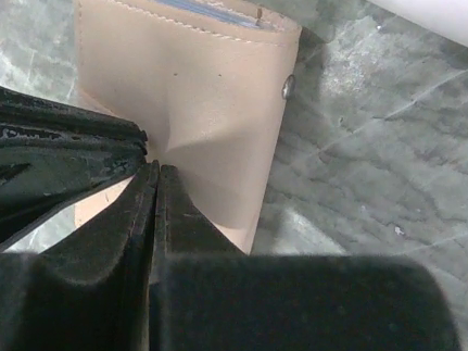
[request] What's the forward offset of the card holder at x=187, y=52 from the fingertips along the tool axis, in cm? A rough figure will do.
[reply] 2 centimeters.
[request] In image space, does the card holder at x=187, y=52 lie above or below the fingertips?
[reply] Above.
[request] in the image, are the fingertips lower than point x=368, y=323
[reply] No.
